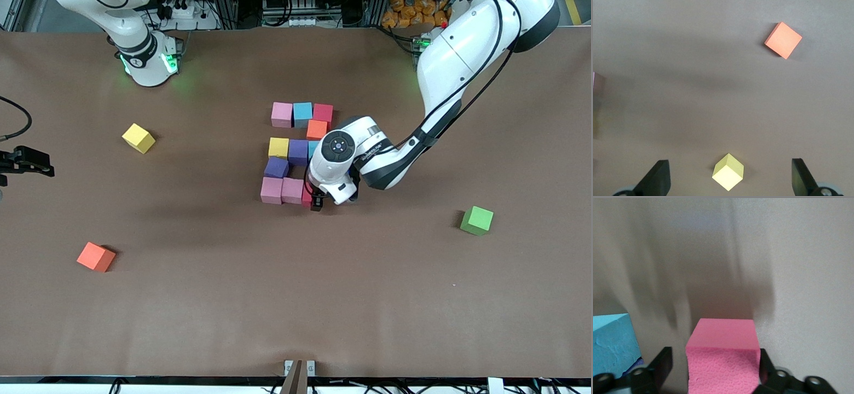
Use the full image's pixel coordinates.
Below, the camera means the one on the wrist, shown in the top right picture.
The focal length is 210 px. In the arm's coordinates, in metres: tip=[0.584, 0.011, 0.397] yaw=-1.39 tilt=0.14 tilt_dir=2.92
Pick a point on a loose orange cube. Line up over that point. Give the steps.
Loose orange cube: at (783, 39)
Where the gripper would land: (747, 72)
Error right in the picture: about 0.085 m
Error up in the picture: about 0.084 m
Picture right, in the arm's axes = (cos(yaw), sin(yaw)) = (cos(-1.39), sin(-1.39)) = (0.180, -0.984)
Picture up, in the arm's axes = (-sin(yaw), cos(yaw)) = (0.984, 0.180)
Move = error right * picture right + error up * picture up = 0.085 * (0.180, -0.984) + 0.084 * (0.984, 0.180) = (0.098, -0.069) m
Target = tip + move = (0.584, 0.011) + (0.098, -0.069) = (0.682, -0.058) m
Distance to move = sqrt(0.098^2 + (-0.069)^2) = 0.120 m
Lined up already (within 0.02 m)? 0.120 >= 0.02, so no
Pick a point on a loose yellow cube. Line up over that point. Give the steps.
Loose yellow cube: at (728, 172)
Where the gripper would land: (747, 72)
Error right in the picture: about -0.052 m
Error up in the picture: about -0.267 m
Picture right, in the arm's axes = (cos(yaw), sin(yaw)) = (cos(-1.39), sin(-1.39)) = (0.180, -0.984)
Picture up, in the arm's axes = (-sin(yaw), cos(yaw)) = (0.984, 0.180)
Move = error right * picture right + error up * picture up = -0.052 * (0.180, -0.984) + (-0.267) * (0.984, 0.180) = (-0.272, 0.003) m
Target = tip + move = (0.584, 0.011) + (-0.272, 0.003) = (0.312, 0.014) m
Distance to move = sqrt((-0.272)^2 + 0.003^2) = 0.272 m
Lined up already (within 0.02 m)? 0.272 >= 0.02, so no
